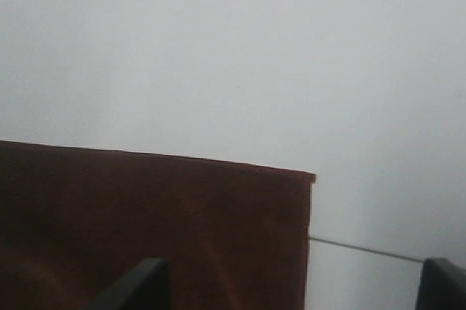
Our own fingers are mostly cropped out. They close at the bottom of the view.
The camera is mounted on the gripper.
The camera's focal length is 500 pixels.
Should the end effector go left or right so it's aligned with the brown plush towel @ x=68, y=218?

left

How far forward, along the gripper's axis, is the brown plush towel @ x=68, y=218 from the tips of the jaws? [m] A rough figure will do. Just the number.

0.16

